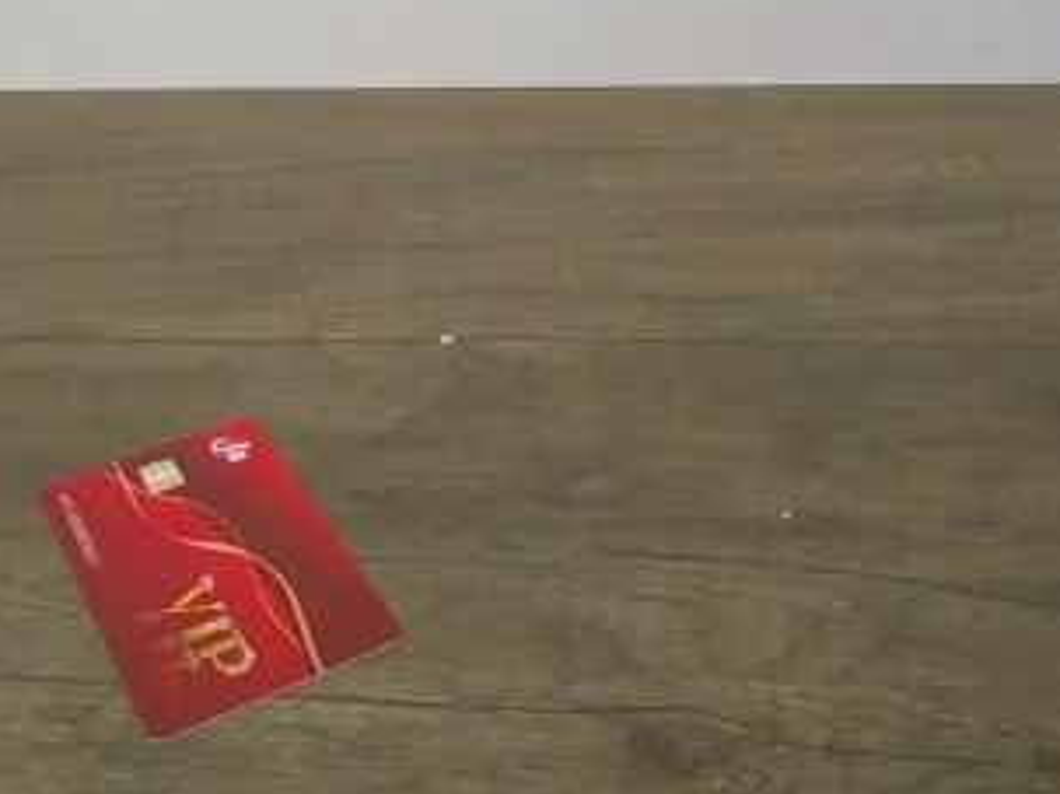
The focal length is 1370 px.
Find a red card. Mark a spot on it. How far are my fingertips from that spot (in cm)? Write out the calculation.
Where the fingertips would meet: at (456, 786), depth ≈ 9.5 cm
Red card: at (225, 592), depth ≈ 28.8 cm
Forward = object depth - fingertip depth = 28.8 - 9.5 = 19.3 cm
Right of the fingertips ≈ -4.5 cm
Down from the fingertips ≈ 2.9 cm
Distance = √(forward² + right² + down²) = √(19.3² + (-4.5)² + 2.9²) = 20.0 cm
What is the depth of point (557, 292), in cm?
38.5
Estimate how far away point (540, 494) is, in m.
0.311
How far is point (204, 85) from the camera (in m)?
0.520
